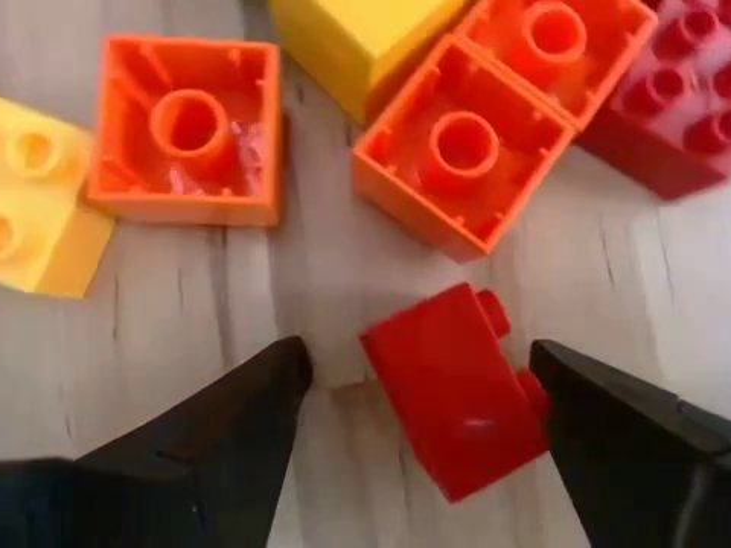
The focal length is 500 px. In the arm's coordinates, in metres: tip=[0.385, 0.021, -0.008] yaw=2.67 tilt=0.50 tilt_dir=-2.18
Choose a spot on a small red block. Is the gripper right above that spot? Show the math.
Small red block: at (454, 387)
Spot straight below the gripper: (422, 358)
Error right in the picture: about 0.001 m
Error up in the picture: about -0.004 m
Picture right, in the arm's axes = (cos(yaw), sin(yaw)) = (cos(2.67), sin(2.67)) = (-0.891, 0.454)
Picture up, in the arm's axes = (-sin(yaw), cos(yaw)) = (-0.454, -0.891)
Move = error right * picture right + error up * picture up = 0.001 * (-0.891, 0.454) + (-0.004) * (-0.454, -0.891) = (0.001, 0.004) m
Goal = tip + move = (0.385, 0.021) + (0.001, 0.004) = (0.386, 0.025) m
Distance to move = sqrt(0.001^2 + 0.004^2) = 0.004 m
Lined up (within 0.02 m)? 0.004 < 0.02, so yes
